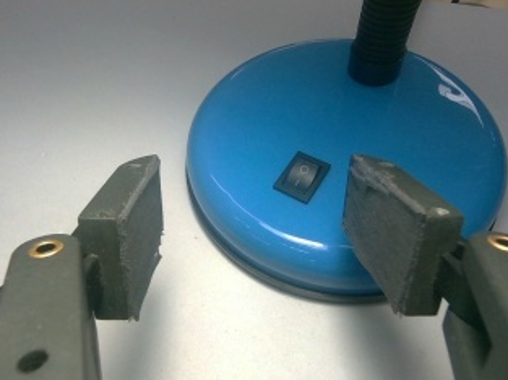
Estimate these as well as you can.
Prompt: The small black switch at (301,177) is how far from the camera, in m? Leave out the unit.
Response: 0.14

